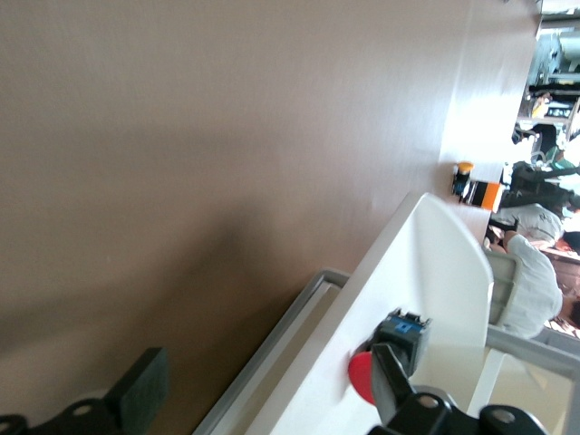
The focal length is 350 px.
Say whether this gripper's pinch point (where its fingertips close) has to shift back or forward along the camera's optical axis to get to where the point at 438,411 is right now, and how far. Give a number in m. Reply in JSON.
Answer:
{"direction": "back", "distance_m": 0.065}

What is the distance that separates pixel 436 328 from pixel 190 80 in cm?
31.8

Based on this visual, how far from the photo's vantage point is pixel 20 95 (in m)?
0.182

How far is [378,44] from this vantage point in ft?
1.419

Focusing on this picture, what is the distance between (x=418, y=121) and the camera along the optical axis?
0.590 metres

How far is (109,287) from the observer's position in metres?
0.246

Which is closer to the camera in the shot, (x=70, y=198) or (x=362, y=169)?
(x=70, y=198)

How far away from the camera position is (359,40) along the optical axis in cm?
39.9

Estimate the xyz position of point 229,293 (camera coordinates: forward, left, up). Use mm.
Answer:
(344, 62, -70)

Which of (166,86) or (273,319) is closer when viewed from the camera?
(166,86)

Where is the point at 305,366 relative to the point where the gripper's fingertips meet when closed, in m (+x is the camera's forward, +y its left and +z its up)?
(0.019, -0.017, -0.014)

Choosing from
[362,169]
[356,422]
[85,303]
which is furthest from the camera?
[362,169]

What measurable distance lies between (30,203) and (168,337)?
155mm

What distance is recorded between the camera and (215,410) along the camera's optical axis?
360mm

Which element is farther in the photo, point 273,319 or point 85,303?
point 273,319

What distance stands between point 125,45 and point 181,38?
1.62 inches

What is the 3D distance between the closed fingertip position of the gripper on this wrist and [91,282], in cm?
14.6

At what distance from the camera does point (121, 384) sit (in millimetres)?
119

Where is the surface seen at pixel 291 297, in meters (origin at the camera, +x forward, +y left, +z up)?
(0.429, 0.002, -0.093)

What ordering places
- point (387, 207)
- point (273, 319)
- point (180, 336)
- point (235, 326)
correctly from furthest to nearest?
point (387, 207)
point (273, 319)
point (235, 326)
point (180, 336)

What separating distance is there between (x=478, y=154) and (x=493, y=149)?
0.651 ft

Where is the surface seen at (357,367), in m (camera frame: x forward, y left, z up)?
(0.228, -0.042, -0.095)

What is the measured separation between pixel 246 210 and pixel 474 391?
269mm

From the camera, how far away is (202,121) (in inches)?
10.62

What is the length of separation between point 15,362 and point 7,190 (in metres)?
0.106

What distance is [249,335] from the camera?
0.385 metres

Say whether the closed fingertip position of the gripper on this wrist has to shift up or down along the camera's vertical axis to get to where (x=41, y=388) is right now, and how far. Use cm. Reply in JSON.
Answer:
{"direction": "down", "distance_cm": 4.7}
